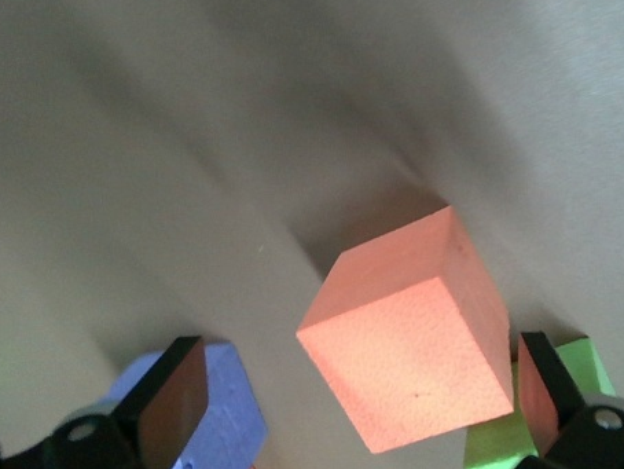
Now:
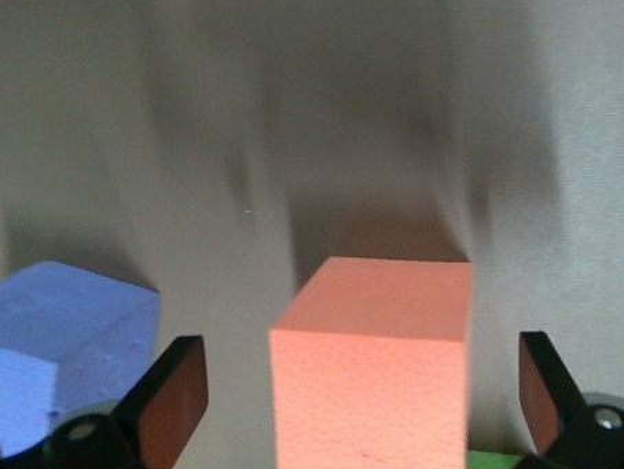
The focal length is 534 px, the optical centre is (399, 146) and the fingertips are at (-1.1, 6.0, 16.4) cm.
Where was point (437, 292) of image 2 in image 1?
[423, 243]
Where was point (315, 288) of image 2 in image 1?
[329, 283]
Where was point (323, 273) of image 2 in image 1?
[335, 268]
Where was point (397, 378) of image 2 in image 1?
[405, 326]
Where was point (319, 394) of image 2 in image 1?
[357, 364]
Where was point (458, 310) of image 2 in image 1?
[439, 250]
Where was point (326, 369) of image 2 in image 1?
[351, 343]
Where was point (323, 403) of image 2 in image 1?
[364, 370]
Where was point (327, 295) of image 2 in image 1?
[339, 284]
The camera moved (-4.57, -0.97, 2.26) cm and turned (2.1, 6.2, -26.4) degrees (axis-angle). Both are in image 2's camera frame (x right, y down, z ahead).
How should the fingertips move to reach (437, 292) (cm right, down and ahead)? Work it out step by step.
In image 1: (423, 243)
Lens distortion: small
With the camera's turn undone = (423, 243) rotated by (-2.1, -6.2, 26.4) degrees = (316, 251)
Parallax in x = 316 − 437 = -121 px
Pixels from centre = 316 − 399 = -83 px
Depth = (focal length × move right − pixels from centre × move ahead) / parallax = (534 × (-4.57) − (-83) × 2.26) / (-121) = (-2440.38 − (-187.58)) / (-121) = -2252.8 / (-121) = 18.6 cm
Right of the camera = (x − centre x) × depth / focal length = (437 − 399) × 18.6 / 534 = 1.3 cm
Down from the camera = (y − centre y) × depth / focal length = (292 − 146) × 18.6 / 534 = 5.1 cm
Offset = (right, down, depth) − fingertips = (1.3, 5.1, 18.6) − (-1.1, 6.0, 16.4) = (2.4, -0.9, 2.2) cm
If I closed now, would that point be between the fingertips? no
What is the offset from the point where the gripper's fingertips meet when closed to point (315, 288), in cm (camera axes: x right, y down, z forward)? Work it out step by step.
In image 1: (329, 283)
Lens distortion: small
With the camera's turn undone = (329, 283) rotated by (-2.1, -6.2, 26.4) degrees = (210, 247)
Parallax in x = 210 − 315 = -105 px
Pixels from centre = 210 − 399 = -189 px
Depth = (focal length × move right − pixels from centre × move ahead) / parallax = (534 × (-4.57) − (-189) × 2.26) / (-105) = (-2440.38 − (-427.14)) / (-105) = -2013.24 / (-105) = 19.2 cm
Right of the camera = (x − centre x) × depth / focal length = (315 − 399) × 19.2 / 534 = -3.0 cm
Down from the camera = (y − centre y) × depth / focal length = (288 − 146) × 19.2 / 534 = 5.1 cm
Offset = (right, down, depth) − fingertips = (-3.0, 5.1, 19.2) − (-1.1, 6.0, 16.4) = (-1.9, -0.9, 2.8) cm
If I closed now, would that point be between the fingertips? no
